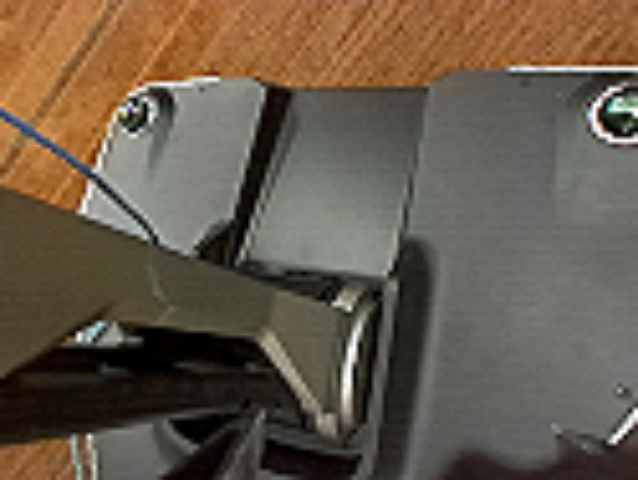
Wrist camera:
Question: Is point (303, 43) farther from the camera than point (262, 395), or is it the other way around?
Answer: Of point (303, 43) and point (262, 395), the more distant from the viewpoint is point (303, 43).

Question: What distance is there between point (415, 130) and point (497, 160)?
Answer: From point (415, 130) to point (497, 160) it is 10.4 cm.

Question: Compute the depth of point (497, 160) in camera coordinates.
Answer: The photo places point (497, 160) at a depth of 40.0 cm.

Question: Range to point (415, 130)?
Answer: The estimated depth of point (415, 130) from the camera is 47.5 cm.

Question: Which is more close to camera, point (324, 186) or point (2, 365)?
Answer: Point (324, 186) and point (2, 365) differ in depth, and the closer of them is point (2, 365).

